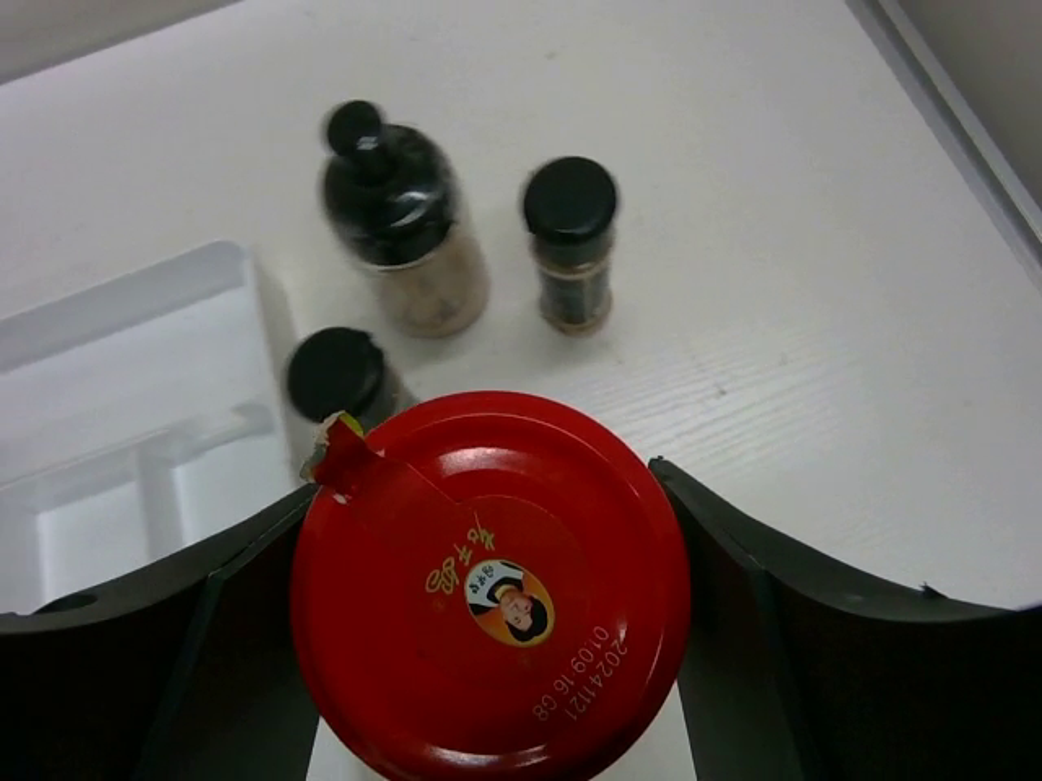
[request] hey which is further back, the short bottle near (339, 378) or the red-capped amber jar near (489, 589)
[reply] The short bottle
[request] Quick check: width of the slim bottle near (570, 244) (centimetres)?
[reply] ~3.4cm
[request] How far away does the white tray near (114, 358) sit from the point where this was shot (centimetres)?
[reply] ~37.6cm
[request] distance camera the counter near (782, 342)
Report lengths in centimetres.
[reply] ~34.4cm
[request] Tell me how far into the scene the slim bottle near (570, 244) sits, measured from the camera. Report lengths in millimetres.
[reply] ~260mm
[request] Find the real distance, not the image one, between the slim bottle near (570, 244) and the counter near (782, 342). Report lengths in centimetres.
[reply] ~15.0cm
